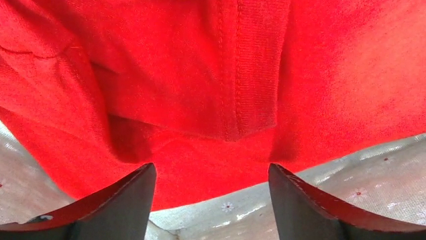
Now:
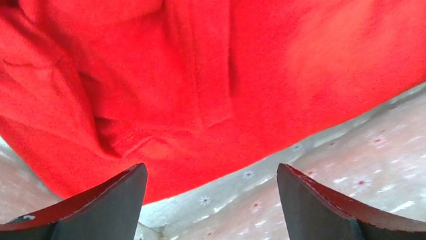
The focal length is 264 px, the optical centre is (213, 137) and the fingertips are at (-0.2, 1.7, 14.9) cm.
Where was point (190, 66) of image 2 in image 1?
[230, 62]
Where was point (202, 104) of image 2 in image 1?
[241, 108]
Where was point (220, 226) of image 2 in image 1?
out of view
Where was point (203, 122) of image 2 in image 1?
[239, 130]
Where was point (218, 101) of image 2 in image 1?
[262, 106]
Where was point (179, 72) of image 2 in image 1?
[214, 69]
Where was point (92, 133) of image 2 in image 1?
[104, 132]
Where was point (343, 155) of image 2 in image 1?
[401, 177]
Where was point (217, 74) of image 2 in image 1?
[265, 73]
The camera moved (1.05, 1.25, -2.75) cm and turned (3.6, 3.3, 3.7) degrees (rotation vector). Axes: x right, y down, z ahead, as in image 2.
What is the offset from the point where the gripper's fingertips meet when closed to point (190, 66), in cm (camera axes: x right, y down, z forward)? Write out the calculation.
In image 1: (230, 62)
Lens distortion: small
Corrected for the turn = (230, 62) rotated by (-3.6, -3.3, -3.7) degrees = (210, 79)
Parallax in x = 210 - 190 = 20 px
Pixels from centre = 210 - 213 = -3 px
Depth = (focal length × move right - pixels from centre × move ahead) / parallax = (264 × 1.05 - (-3) × (-2.75)) / 20 = (277.2 - 8.25) / 20 = 268.95 / 20 = 13.4 cm
Right of the camera = (x - centre x) × depth / focal length = (190 - 213) × 13.4 / 264 = -1.2 cm
Down from the camera = (y - centre y) × depth / focal length = (66 - 137) × 13.4 / 264 = -3.6 cm
Offset = (right, down, depth) - fingertips = (-1.2, -3.6, 13.4) - (-0.2, 1.7, 14.9) = (-1.0, -5.3, -1.5) cm
Is that point where the fingertips would close? no
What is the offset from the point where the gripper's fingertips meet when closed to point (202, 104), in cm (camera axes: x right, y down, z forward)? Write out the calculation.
In image 1: (241, 108)
Lens distortion: small
Corrected for the turn = (241, 108) rotated by (-3.6, -3.3, -3.7) degrees = (224, 124)
Parallax in x = 224 - 202 = 22 px
Pixels from centre = 224 - 213 = 11 px
Depth = (focal length × move right - pixels from centre × move ahead) / parallax = (264 × 1.05 - 11 × (-2.75)) / 22 = (277.2 - (-30.25)) / 22 = 307.45 / 22 = 14.0 cm
Right of the camera = (x - centre x) × depth / focal length = (202 - 213) × 14.0 / 264 = -0.6 cm
Down from the camera = (y - centre y) × depth / focal length = (104 - 137) × 14.0 / 264 = -1.8 cm
Offset = (right, down, depth) - fingertips = (-0.6, -1.8, 14.0) - (-0.2, 1.7, 14.9) = (-0.4, -3.5, -0.9) cm
Is that point where the fingertips would close? no
